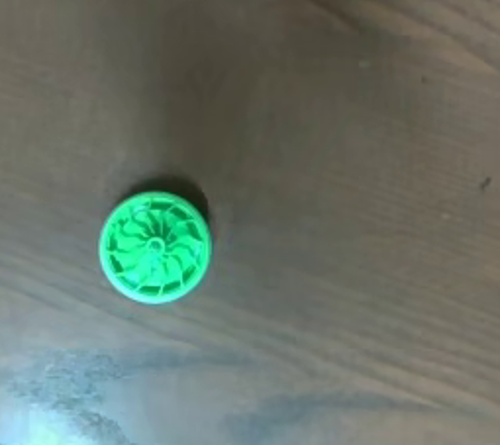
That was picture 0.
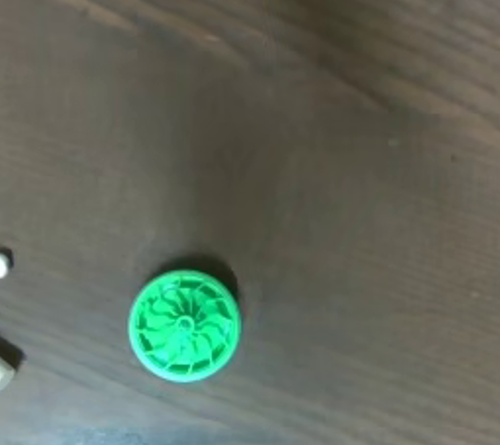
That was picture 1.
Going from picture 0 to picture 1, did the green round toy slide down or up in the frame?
down
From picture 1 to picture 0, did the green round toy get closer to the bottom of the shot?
no
